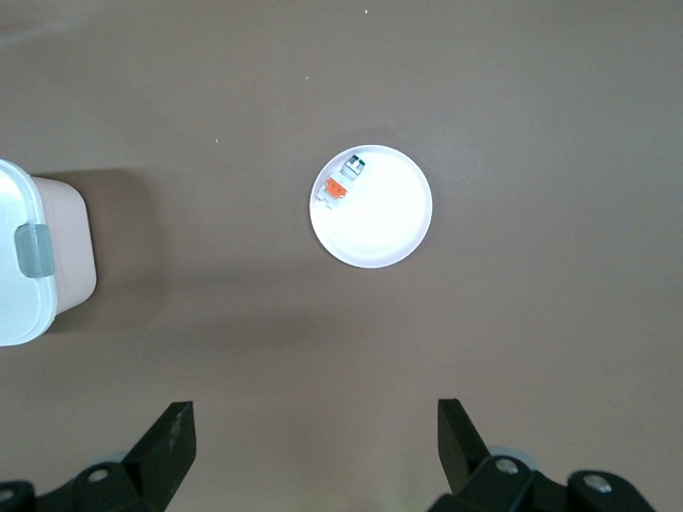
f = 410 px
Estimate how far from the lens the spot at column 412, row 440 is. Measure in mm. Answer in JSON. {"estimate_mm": 685}
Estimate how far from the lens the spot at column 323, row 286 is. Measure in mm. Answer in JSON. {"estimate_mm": 659}
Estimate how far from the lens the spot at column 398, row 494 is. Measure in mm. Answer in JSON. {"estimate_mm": 698}
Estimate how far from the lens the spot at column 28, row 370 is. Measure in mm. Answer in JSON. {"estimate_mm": 693}
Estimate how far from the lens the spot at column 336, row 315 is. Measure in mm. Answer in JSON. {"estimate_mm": 664}
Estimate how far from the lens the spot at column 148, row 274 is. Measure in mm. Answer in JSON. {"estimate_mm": 666}
